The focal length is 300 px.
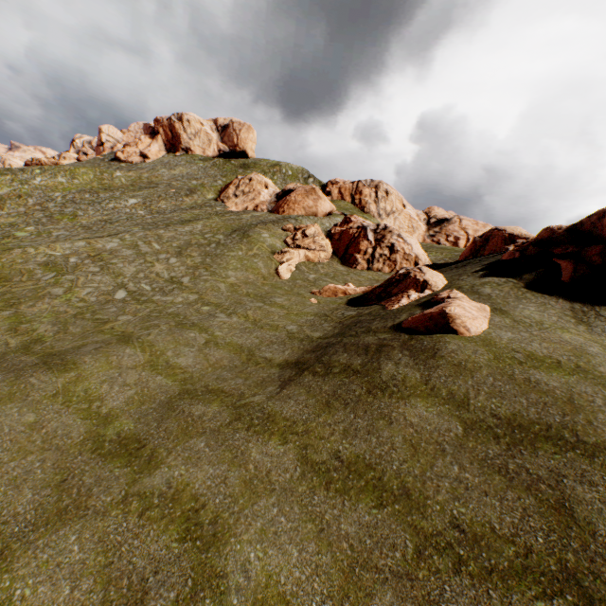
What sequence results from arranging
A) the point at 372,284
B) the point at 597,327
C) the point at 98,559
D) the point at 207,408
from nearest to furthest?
the point at 98,559 → the point at 207,408 → the point at 597,327 → the point at 372,284

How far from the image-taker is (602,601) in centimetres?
509

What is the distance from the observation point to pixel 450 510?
22.4 feet

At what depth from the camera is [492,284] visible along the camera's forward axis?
1653 cm

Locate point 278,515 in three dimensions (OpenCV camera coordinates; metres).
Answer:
(-0.56, 4.97, 7.08)

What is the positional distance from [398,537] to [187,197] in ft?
184

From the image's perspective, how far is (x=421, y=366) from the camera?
1084 centimetres

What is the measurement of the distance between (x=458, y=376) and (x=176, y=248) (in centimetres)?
2740

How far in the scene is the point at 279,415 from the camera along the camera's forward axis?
991 cm

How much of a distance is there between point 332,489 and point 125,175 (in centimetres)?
6859

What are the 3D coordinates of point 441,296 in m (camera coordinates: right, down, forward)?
(7.13, -0.32, 15.57)

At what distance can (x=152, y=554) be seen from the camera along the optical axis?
6.38m

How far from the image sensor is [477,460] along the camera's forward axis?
7.74 m

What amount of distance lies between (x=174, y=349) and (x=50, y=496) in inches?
299

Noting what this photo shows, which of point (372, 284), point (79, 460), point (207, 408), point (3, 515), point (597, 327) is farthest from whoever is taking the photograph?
point (372, 284)

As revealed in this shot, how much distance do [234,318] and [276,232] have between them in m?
18.6

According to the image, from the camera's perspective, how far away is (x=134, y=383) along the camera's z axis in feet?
39.8

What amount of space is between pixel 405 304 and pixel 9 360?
19.4 meters

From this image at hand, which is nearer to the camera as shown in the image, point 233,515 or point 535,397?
point 233,515

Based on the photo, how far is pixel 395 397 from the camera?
9.82 meters

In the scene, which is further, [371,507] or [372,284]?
[372,284]

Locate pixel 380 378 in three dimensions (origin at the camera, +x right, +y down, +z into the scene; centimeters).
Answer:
(272, 265, 1068)

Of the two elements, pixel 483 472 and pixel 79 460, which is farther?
pixel 79 460
